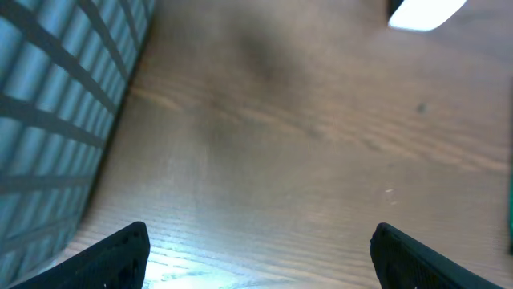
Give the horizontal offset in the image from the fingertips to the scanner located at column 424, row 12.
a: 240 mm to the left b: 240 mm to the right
b: 240 mm to the right
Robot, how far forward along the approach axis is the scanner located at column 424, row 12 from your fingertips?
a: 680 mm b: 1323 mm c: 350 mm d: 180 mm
c: 350 mm
